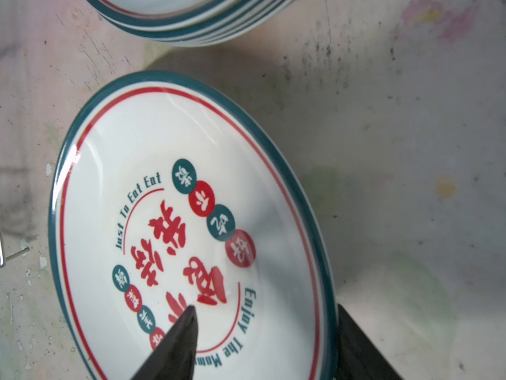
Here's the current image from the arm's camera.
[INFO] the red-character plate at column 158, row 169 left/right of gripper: left
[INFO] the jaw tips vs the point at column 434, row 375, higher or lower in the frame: higher
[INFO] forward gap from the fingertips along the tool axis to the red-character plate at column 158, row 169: 3 in
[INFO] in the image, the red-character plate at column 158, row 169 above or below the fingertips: above
